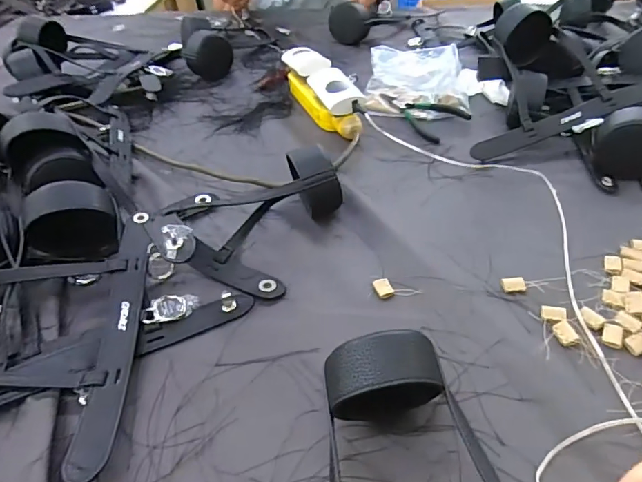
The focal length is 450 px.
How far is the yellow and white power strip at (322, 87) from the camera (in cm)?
67.1
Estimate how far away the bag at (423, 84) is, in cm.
67.8
